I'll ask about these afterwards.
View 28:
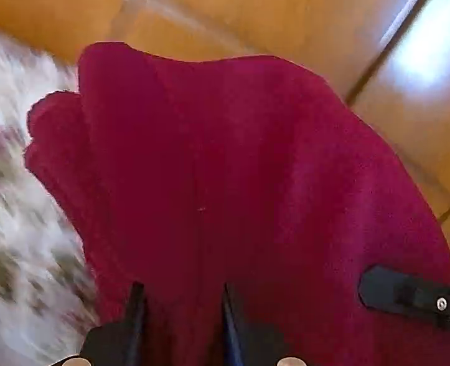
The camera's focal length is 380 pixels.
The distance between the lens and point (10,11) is 20.8 inches.
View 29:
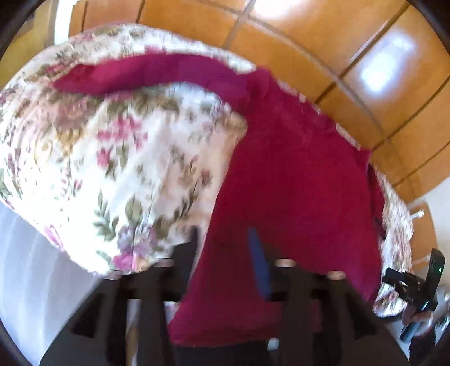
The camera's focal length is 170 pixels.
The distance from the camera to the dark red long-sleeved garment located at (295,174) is 8.8 inches.
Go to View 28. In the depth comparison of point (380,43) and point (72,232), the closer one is point (72,232).
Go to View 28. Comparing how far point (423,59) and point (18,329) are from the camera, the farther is point (423,59).
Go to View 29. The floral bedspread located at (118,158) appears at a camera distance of 5.5 inches.
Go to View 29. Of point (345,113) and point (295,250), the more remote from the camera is point (345,113).
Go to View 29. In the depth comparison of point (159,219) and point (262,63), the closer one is point (159,219).
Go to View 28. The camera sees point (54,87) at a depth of 17.3 inches.
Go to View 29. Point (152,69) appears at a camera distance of 7.6 inches.
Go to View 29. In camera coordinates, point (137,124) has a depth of 6.4 inches.
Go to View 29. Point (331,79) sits 17.5 inches from the camera.
